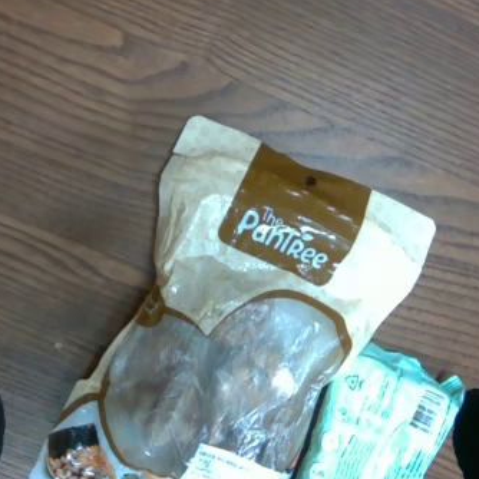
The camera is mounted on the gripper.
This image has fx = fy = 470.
Sweeping the brown Pantree snack pouch closer to the teal packet at <387, 412>: fingers go on which side of the brown Pantree snack pouch, right or left, in the camera view?
left
Which way, right or left in the camera view, would the brown Pantree snack pouch need to slide to close the horizontal gap with the teal packet at <387, 412>?
right
